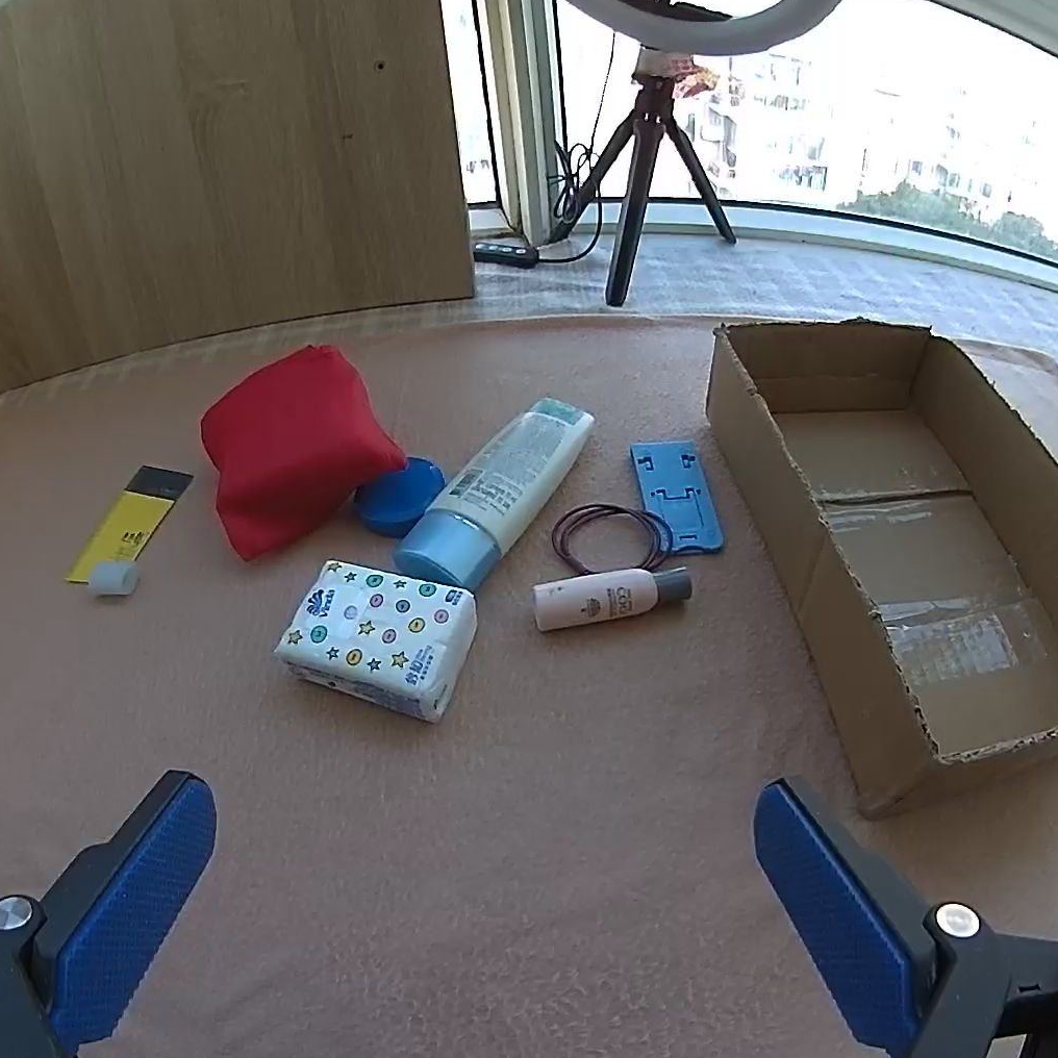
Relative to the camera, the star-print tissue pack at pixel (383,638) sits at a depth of 263 millimeters.
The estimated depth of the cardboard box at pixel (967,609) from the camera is 260 millimeters.
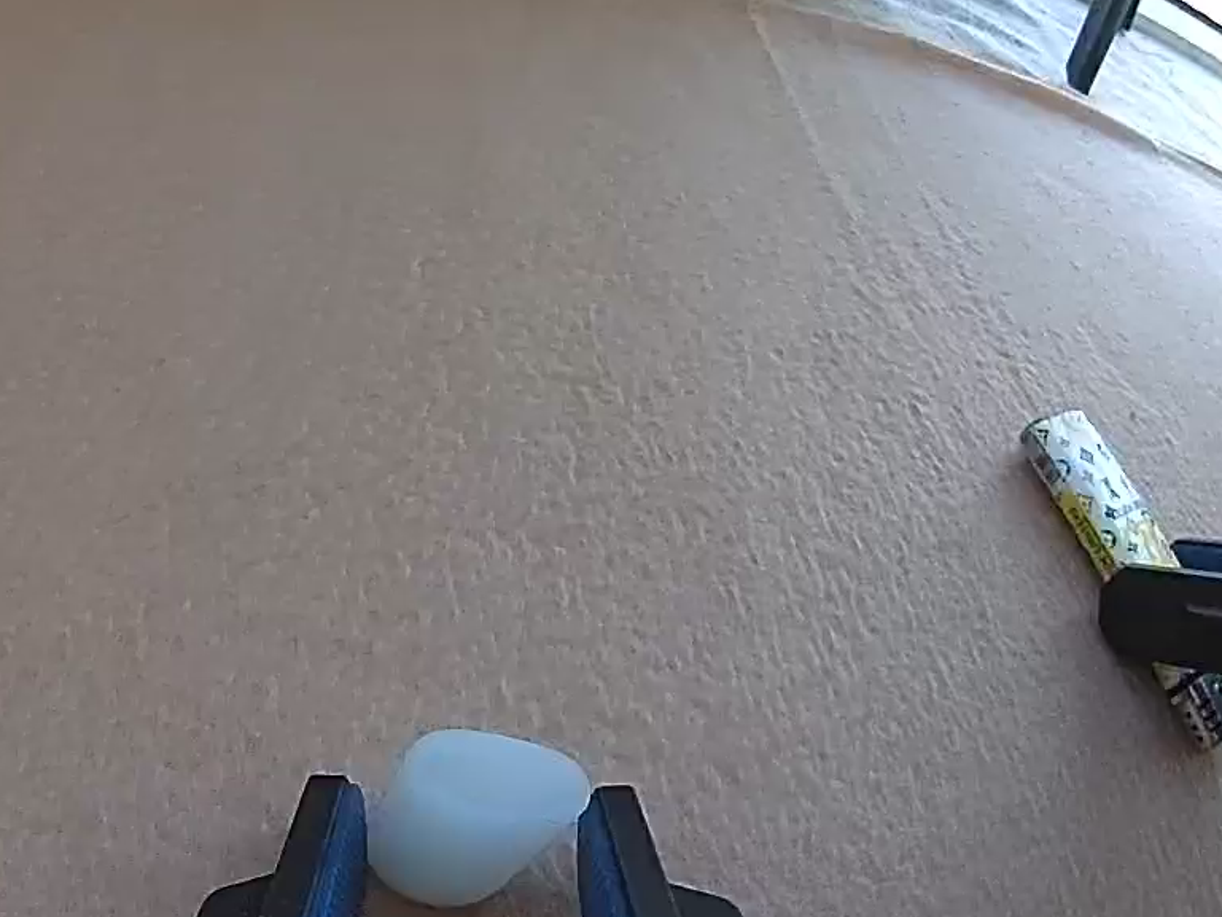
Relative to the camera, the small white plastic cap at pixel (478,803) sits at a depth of 105 millimeters.
